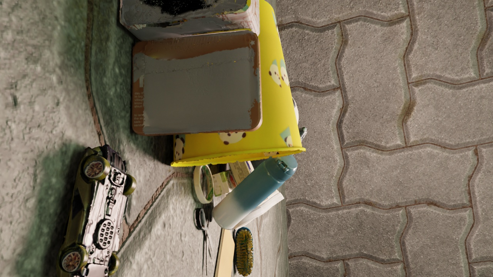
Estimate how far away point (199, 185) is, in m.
0.739
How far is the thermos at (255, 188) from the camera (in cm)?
75.6
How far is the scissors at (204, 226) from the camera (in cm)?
77.6
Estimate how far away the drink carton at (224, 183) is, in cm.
86.7
